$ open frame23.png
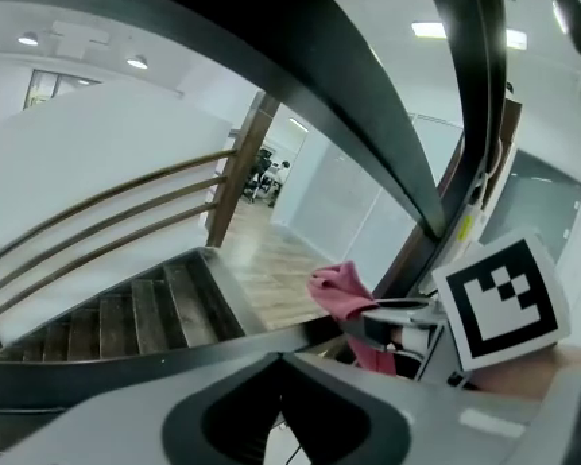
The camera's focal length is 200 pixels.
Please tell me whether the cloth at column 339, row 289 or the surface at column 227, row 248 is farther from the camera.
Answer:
The surface at column 227, row 248.
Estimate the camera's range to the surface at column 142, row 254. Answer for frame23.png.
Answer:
119.4cm.
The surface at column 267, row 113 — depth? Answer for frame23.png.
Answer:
125.4cm.
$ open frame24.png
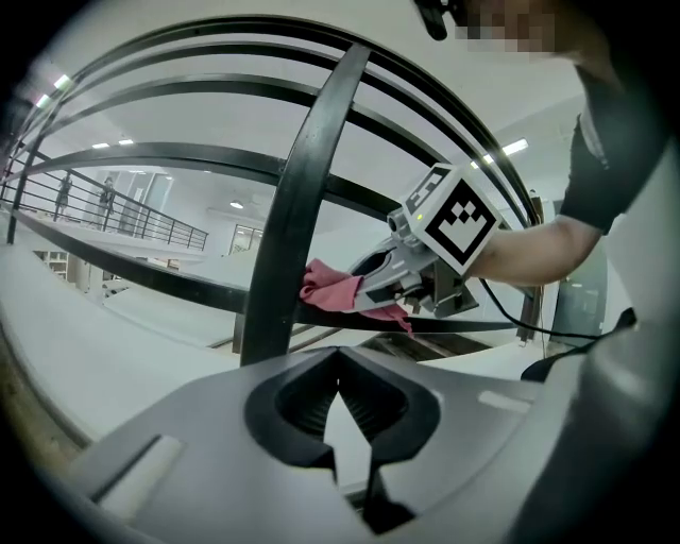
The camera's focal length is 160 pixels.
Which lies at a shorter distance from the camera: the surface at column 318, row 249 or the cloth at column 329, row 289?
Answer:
The cloth at column 329, row 289.
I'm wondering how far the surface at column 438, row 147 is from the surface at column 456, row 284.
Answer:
247.8cm.
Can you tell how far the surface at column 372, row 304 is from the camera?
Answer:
17.4cm.
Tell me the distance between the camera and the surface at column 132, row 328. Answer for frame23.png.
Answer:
92.5cm.
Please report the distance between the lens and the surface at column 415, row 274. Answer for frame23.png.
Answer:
32.0cm.
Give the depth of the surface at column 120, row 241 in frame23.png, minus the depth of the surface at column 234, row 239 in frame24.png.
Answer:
-499.6cm.
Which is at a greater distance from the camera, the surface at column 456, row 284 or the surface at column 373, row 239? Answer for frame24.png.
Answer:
The surface at column 373, row 239.
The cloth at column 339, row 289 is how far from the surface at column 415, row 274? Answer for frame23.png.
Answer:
21.1cm.
